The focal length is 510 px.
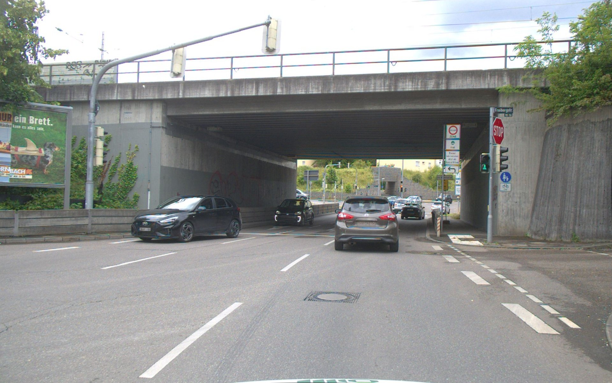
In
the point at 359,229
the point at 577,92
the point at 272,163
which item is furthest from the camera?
the point at 272,163

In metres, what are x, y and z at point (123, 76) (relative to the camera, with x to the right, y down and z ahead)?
(-8.64, -4.92, 23.72)

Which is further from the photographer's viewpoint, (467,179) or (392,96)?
(467,179)

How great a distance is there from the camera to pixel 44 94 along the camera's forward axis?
79.9ft

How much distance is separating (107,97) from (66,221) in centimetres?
889

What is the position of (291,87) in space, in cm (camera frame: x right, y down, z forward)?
(-82, -406, 2177)

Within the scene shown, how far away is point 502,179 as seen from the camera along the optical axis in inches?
779

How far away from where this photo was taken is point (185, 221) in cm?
1599

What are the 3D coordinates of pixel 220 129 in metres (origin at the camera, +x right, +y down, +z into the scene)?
(-4.74, -2.95, 27.09)

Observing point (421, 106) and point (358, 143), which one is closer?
point (421, 106)

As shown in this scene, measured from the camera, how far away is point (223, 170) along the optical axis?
30379 millimetres

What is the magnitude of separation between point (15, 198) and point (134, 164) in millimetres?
5518

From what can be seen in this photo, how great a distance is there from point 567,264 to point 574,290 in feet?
11.4

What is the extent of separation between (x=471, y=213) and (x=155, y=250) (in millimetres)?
24277

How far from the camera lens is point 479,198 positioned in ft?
92.3

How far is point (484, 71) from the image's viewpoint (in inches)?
788

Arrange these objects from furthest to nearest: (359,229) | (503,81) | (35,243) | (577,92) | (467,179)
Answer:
(467,179), (503,81), (577,92), (35,243), (359,229)

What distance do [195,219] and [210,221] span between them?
2.16ft

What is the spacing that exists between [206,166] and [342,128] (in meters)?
7.68

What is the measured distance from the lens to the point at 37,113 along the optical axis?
60.9ft

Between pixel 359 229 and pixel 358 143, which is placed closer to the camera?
pixel 359 229

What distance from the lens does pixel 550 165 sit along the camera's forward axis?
18510mm

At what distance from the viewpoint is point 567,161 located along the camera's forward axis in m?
17.7
